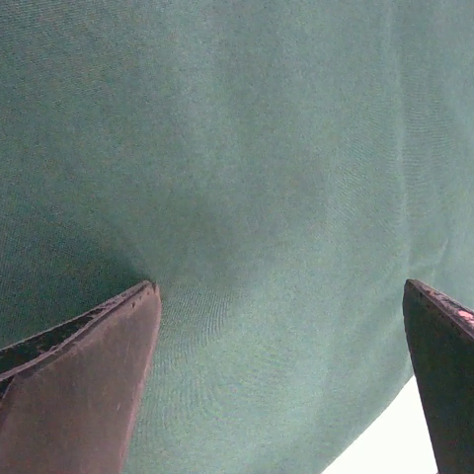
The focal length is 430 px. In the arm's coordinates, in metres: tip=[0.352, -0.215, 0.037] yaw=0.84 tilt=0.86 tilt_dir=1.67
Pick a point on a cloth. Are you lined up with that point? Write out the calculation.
Cloth: pixel (277, 155)
Where the gripper would land if lowered straight down: (239, 271)
Offset right in the image ≈ 0.019 m
Offset up in the image ≈ 0.044 m
Image right, in the arm's axes = (cos(yaw), sin(yaw)) = (cos(0.84), sin(0.84)) = (0.667, 0.745)
Image up, in the arm's axes = (-sin(yaw), cos(yaw)) = (-0.745, 0.667)
Move = offset right × image right + offset up × image up = 0.019 × (0.667, 0.745) + 0.044 × (-0.745, 0.667) = (-0.020, 0.044) m
Goal = tip + move = (0.352, -0.215) + (-0.020, 0.044) = (0.332, -0.171) m
Distance to move = √((-0.020)² + 0.044²) = 0.048 m
Lined up (within 0.02 m)? 0.048 ≥ 0.02, so no
